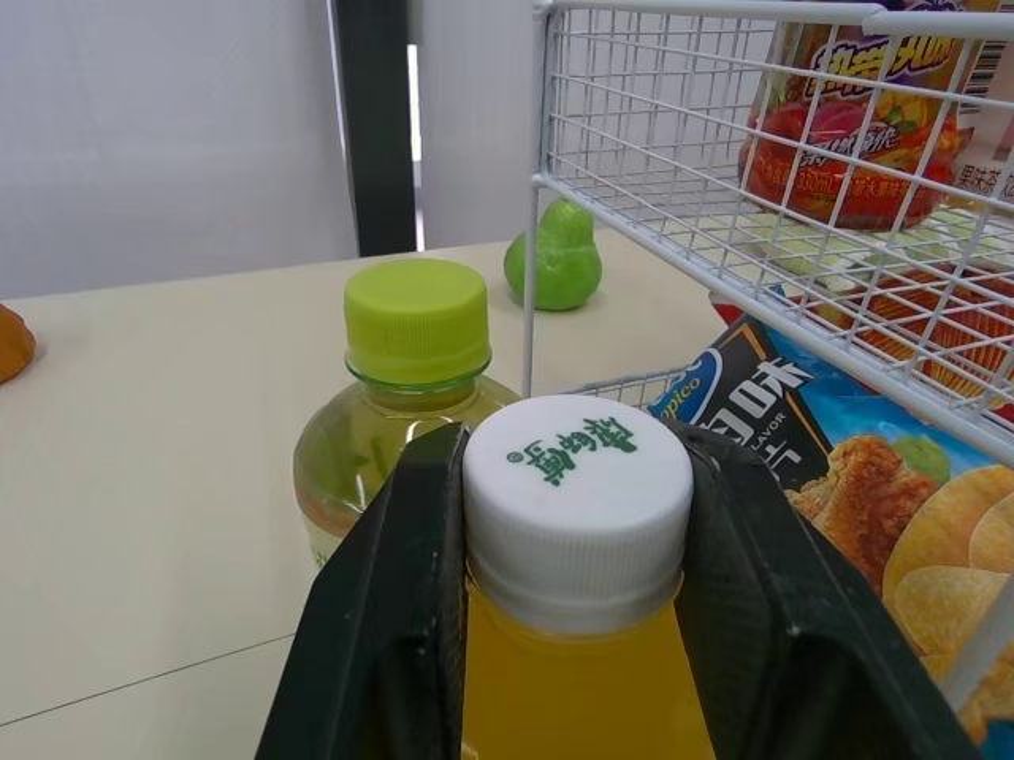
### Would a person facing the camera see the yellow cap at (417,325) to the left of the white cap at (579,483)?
no

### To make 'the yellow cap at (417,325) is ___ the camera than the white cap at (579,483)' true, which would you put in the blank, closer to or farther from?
farther from

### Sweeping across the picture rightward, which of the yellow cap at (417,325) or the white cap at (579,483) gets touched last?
the white cap

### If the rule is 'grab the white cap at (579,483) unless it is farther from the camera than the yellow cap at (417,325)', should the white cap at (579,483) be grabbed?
yes

